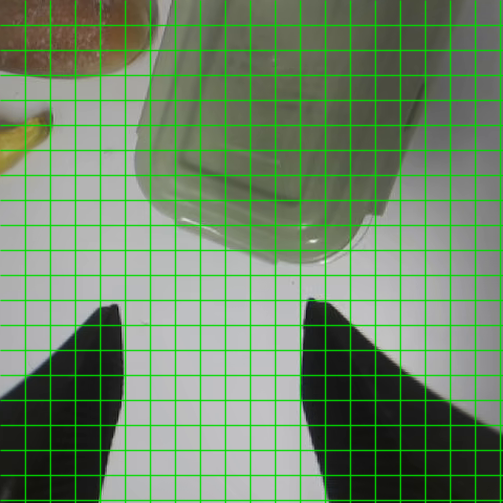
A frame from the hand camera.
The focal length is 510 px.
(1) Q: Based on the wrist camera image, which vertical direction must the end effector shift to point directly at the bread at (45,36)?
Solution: up
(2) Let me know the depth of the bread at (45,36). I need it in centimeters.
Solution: 24
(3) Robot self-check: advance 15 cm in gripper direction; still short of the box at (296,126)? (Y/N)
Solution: N.
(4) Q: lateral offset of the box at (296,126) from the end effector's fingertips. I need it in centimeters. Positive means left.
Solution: -4
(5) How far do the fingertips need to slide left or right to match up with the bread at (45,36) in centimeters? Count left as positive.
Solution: 7
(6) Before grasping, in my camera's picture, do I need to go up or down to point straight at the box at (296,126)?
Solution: up
